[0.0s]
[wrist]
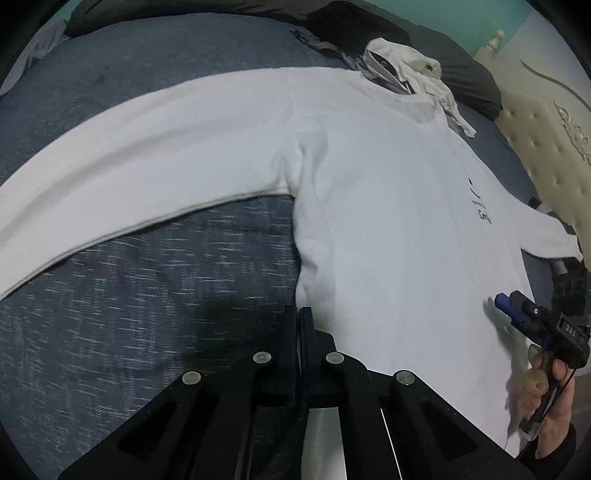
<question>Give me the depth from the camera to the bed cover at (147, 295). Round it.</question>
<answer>4 inches.</answer>
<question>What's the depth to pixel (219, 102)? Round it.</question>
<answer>7 inches.</answer>
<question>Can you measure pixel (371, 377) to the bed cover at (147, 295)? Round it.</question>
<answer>5 inches.</answer>
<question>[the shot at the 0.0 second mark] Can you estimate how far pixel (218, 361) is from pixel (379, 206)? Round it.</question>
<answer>7 inches.</answer>
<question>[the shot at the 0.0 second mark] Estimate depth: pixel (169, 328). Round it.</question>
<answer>4 inches.</answer>
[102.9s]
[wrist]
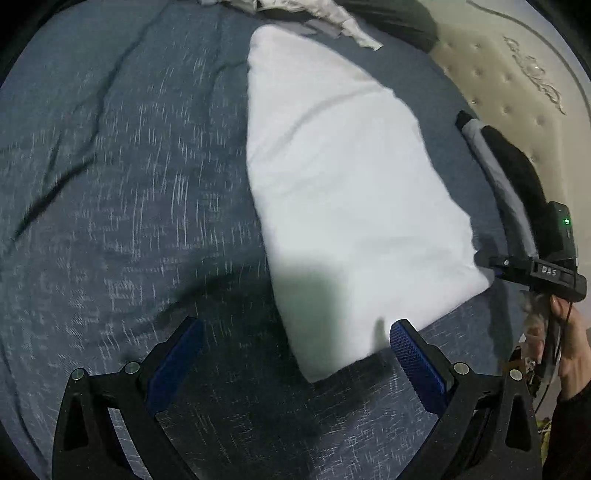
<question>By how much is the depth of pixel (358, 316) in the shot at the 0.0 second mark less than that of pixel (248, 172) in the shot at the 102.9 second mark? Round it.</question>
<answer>1 inch.</answer>
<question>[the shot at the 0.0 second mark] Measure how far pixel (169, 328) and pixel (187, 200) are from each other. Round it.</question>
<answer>3 inches.</answer>
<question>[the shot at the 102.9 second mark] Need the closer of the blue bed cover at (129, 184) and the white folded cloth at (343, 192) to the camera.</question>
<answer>The blue bed cover.</answer>
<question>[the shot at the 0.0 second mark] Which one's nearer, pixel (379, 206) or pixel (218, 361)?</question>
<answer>Pixel (218, 361).</answer>
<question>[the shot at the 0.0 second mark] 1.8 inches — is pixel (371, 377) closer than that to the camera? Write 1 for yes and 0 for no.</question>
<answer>0</answer>
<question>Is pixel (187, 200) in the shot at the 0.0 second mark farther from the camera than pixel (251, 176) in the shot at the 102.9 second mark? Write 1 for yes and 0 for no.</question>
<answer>0</answer>
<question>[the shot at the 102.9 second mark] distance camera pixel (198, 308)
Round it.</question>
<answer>5 inches.</answer>
